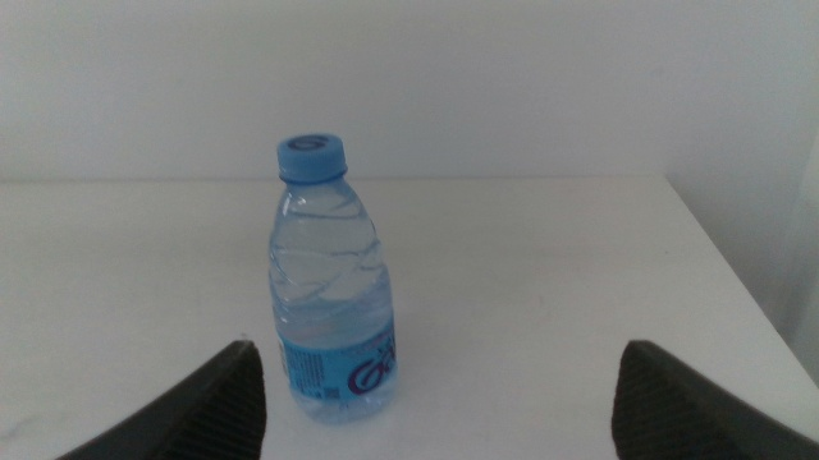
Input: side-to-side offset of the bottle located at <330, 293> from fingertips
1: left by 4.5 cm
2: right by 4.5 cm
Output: 1: left by 4.5 cm
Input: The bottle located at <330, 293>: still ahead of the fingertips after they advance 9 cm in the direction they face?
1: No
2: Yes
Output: 2: Yes
